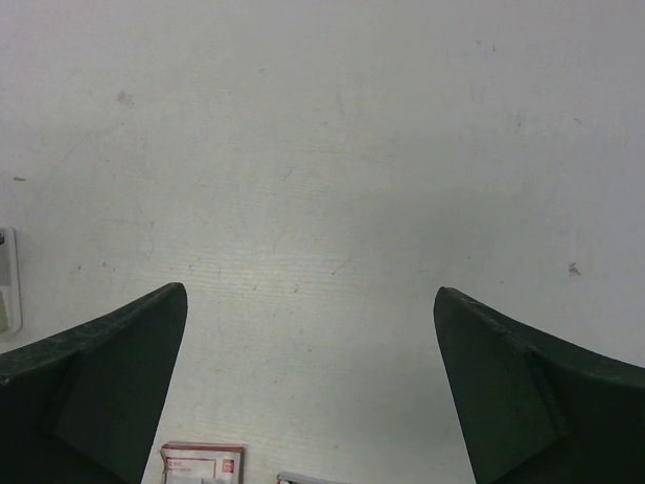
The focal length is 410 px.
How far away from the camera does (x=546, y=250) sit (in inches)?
14.17

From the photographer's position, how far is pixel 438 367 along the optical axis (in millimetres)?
346

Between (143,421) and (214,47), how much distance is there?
0.393 meters

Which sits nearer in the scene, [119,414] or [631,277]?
[119,414]

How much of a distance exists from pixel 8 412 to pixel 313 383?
303 mm

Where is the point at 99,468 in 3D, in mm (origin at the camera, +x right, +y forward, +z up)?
(-49, 89, -50)

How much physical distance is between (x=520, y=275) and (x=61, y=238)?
1.376 ft

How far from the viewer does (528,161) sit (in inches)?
14.79

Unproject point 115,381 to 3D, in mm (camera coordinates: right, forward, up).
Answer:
(-49, 96, -33)

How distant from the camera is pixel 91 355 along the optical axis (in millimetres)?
85

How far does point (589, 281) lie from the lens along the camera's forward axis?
1.160ft

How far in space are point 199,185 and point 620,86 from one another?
40.7 cm

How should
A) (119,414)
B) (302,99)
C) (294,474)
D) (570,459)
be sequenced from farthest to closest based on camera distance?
(302,99) > (294,474) > (119,414) > (570,459)

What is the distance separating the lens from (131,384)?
10.3 cm

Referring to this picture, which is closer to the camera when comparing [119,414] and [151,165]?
[119,414]

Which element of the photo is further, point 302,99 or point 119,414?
point 302,99

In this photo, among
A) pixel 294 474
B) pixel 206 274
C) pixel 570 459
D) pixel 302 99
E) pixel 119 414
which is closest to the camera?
pixel 570 459

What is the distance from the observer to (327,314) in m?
0.358

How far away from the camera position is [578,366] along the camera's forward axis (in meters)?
0.076

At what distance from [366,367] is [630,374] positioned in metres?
0.291

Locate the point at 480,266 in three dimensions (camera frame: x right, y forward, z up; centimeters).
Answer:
(13.8, 36.0, -2.1)

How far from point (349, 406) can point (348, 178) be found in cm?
19.9

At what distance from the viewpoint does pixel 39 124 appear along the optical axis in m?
0.404
